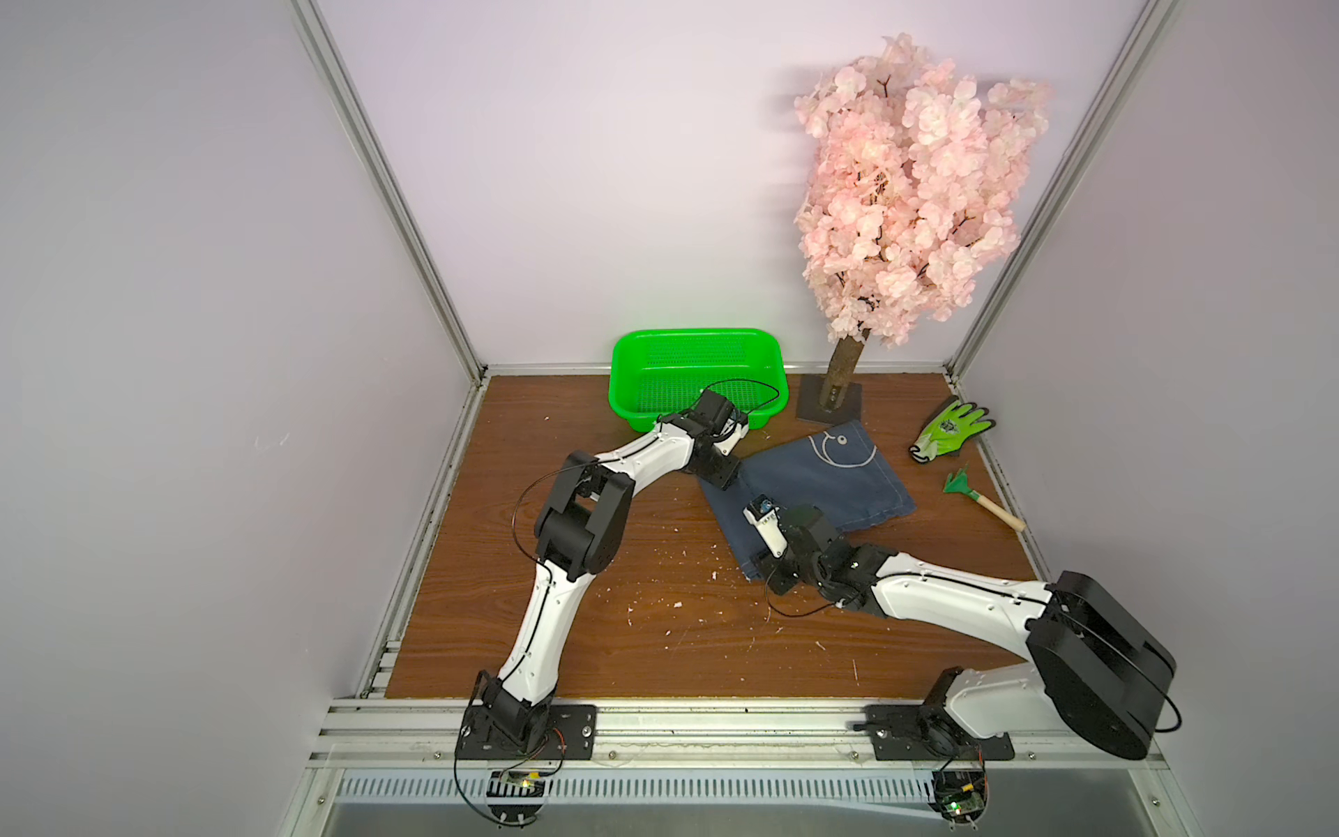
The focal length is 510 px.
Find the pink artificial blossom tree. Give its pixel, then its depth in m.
(911, 171), 0.669 m
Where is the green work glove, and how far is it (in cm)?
(953, 425), 109.7 cm
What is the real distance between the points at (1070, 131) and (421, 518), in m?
1.389
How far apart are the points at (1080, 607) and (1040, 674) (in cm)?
8.2
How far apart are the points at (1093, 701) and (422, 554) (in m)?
1.003
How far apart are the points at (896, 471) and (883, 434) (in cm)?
10.2
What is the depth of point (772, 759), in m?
0.738
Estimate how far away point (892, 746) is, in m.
0.734
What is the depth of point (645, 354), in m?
1.206
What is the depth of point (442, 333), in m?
1.132
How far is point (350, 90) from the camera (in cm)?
79.0
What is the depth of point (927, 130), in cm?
59.9
